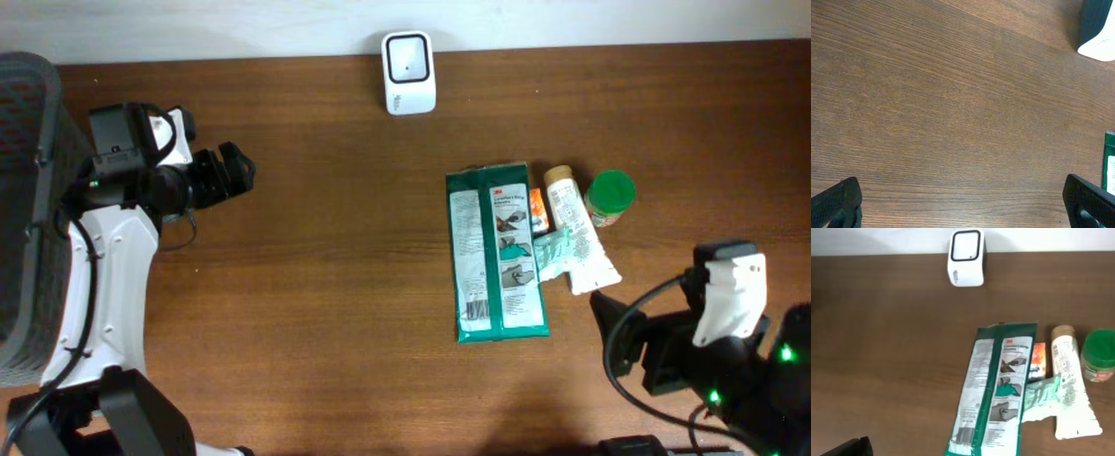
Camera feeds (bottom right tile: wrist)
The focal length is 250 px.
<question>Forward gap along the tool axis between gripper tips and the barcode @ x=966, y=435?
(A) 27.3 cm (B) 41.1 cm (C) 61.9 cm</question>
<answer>(A)</answer>
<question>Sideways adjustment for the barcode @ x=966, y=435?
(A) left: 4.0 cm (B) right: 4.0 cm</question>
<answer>(A)</answer>
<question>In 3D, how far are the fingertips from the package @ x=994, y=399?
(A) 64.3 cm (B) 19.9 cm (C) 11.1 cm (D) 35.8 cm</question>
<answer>(D)</answer>
